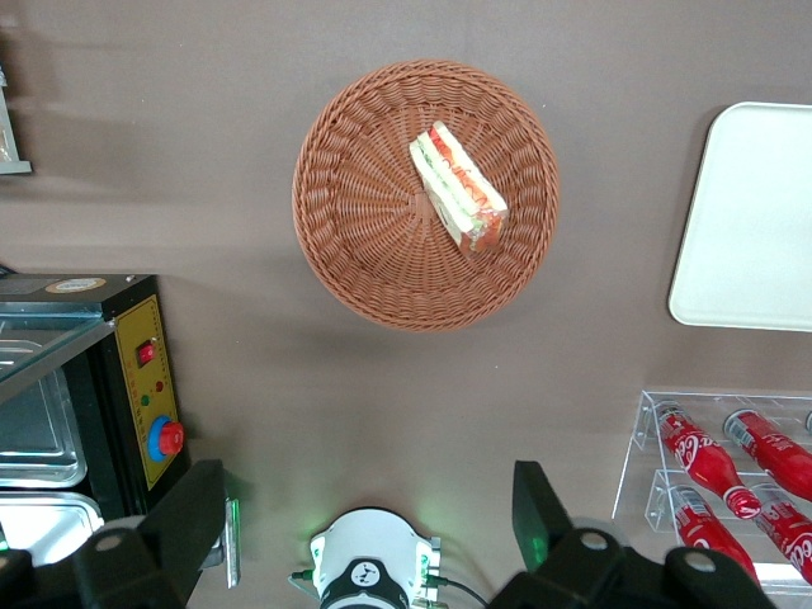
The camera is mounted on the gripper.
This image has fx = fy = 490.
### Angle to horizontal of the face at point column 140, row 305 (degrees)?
88 deg

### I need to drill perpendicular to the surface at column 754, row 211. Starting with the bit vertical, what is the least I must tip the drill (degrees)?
0 deg

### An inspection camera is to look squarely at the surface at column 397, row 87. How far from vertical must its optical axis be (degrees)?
52 deg

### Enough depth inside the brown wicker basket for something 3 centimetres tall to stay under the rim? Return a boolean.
True

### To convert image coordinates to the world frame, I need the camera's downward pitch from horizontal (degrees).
71 deg

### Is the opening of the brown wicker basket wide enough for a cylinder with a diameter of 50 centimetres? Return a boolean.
False

